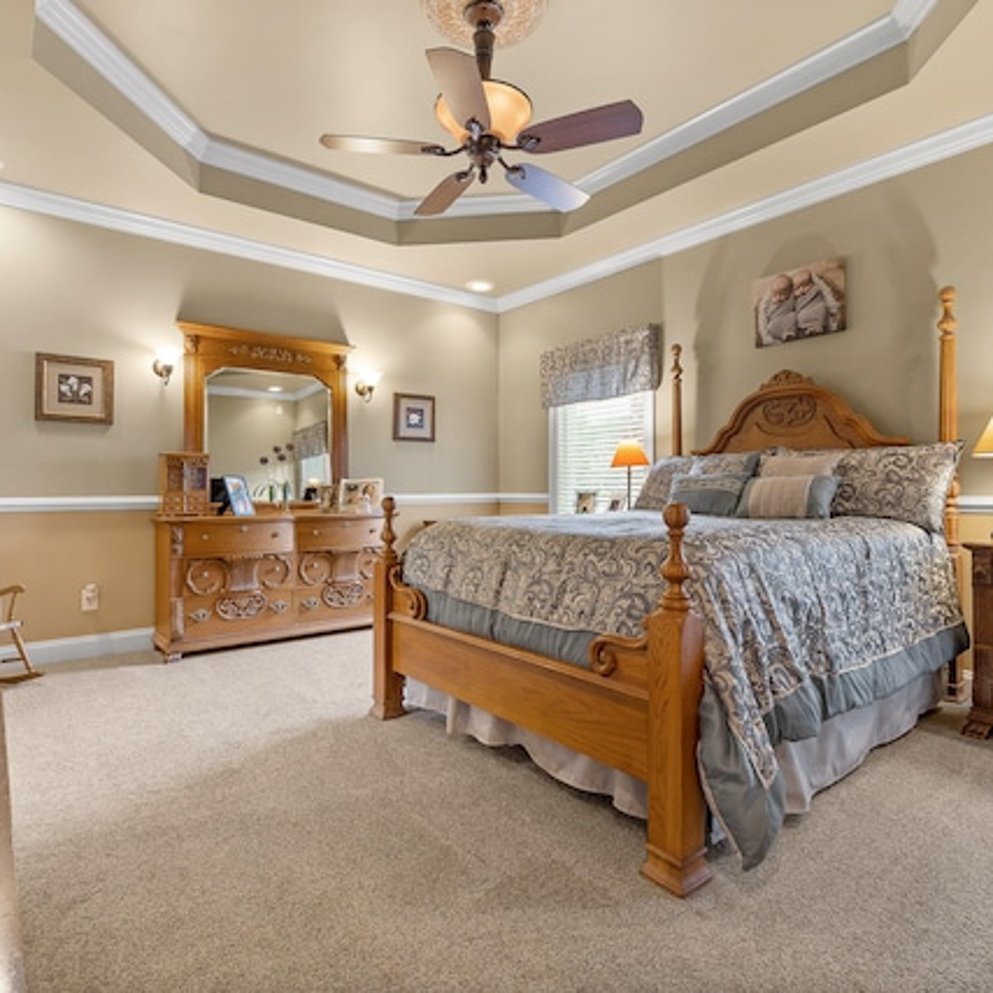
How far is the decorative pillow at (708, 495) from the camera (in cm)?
347.1
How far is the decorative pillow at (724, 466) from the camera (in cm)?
367.2
